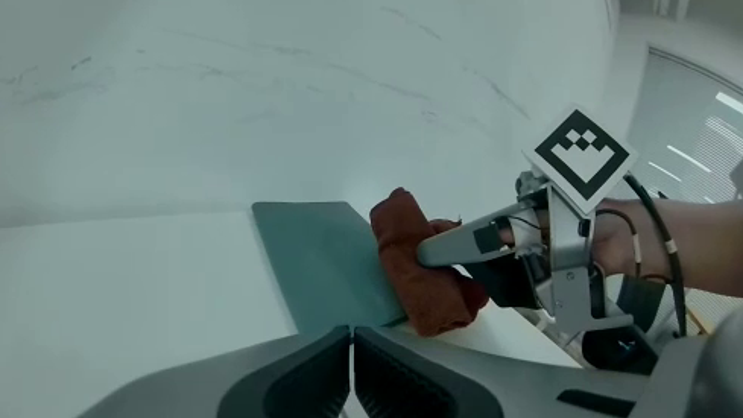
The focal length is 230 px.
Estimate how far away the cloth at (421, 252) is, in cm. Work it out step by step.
Real span ≈ 14.5 cm
Edges: (395, 189), (454, 329)
Span in pixels = √((454 − 395)² + (329 − 189)²) = 152 px
Depth = focal length × real span ÷ span in pixels = 230 × 14.5 ÷ 152 = 21.9 cm
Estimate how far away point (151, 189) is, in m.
0.22
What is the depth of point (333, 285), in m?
0.22
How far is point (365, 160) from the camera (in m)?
0.37
